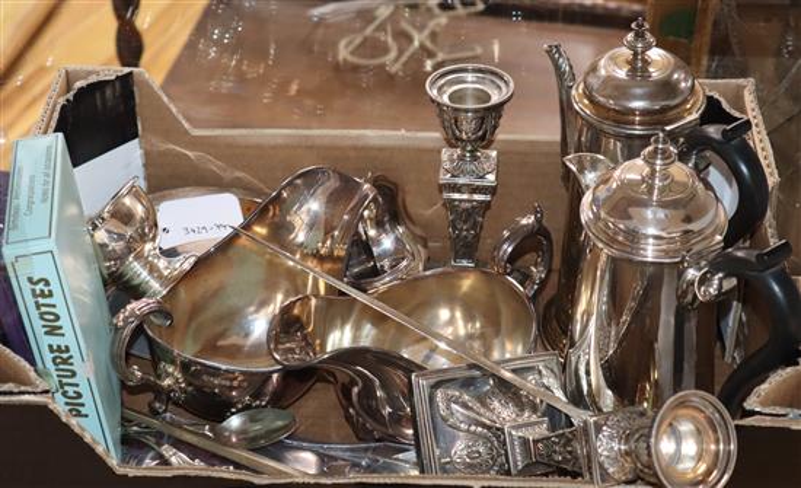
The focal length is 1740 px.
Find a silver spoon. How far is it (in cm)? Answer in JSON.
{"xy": [243, 427], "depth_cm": 119.7}
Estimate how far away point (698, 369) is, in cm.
112.5
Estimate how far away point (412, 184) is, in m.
1.374
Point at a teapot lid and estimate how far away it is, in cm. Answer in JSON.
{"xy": [654, 209], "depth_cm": 105.0}
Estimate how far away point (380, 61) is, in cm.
178.1
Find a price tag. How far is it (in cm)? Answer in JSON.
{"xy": [197, 219], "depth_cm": 134.9}
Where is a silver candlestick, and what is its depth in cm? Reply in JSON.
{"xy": [468, 147], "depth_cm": 125.1}
